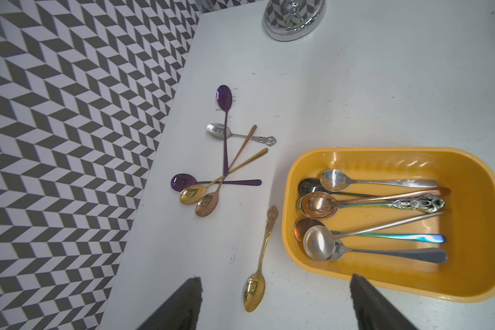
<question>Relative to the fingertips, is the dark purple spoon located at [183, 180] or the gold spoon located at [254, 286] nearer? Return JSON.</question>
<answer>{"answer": "gold spoon"}</answer>
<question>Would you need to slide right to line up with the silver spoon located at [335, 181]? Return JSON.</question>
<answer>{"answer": true}</answer>
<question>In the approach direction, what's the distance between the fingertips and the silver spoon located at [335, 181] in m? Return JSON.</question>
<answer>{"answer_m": 0.195}</answer>
